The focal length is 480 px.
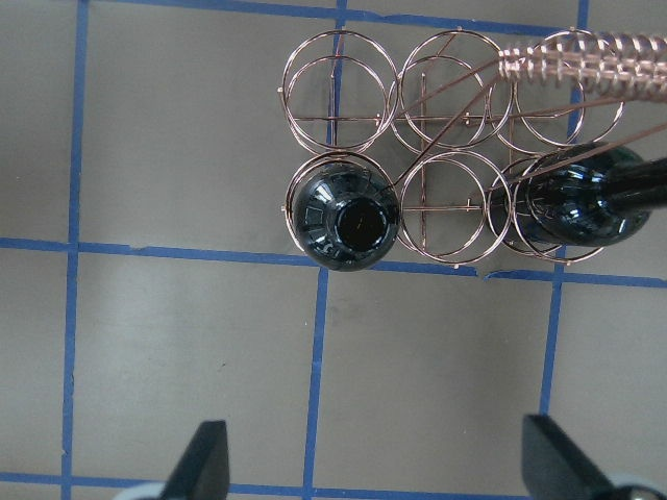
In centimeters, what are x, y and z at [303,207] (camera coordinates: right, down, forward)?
(-2.3, -2.5, 31.3)

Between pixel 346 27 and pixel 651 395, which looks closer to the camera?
pixel 346 27

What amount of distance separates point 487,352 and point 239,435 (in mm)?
266

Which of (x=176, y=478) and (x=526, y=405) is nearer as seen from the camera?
(x=176, y=478)

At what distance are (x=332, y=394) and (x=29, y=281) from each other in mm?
318

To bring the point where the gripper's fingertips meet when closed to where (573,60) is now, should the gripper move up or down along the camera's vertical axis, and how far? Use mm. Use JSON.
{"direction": "up", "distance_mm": 119}

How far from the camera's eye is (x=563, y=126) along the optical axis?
475 millimetres

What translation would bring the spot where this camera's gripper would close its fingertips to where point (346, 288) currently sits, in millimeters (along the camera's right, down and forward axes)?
(-4, -19, 321)

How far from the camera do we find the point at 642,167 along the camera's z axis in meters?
0.265

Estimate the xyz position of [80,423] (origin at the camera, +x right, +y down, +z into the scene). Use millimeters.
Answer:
(-260, 178, 482)

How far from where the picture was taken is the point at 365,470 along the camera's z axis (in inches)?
19.54

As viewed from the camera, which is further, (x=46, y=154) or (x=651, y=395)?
(x=651, y=395)

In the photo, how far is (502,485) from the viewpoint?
503mm

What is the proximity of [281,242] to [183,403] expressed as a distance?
0.191 meters

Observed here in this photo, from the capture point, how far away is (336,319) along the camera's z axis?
483 millimetres

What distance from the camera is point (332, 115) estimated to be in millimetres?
465

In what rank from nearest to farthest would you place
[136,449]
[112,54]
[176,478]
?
[176,478] < [112,54] < [136,449]

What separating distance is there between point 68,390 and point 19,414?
5.6 centimetres

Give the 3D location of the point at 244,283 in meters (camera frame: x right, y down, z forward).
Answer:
(-0.094, 0.037, 0.477)

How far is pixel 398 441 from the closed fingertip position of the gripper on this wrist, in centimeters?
36.7

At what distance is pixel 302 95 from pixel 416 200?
150mm

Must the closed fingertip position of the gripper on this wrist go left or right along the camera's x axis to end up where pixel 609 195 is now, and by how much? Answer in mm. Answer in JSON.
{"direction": "right", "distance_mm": 152}

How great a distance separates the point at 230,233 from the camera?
47.2 centimetres

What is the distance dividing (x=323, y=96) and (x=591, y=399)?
41.3 centimetres

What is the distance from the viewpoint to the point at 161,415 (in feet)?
1.589

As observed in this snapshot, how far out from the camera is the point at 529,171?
363 mm

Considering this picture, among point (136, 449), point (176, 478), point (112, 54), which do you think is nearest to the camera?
point (176, 478)
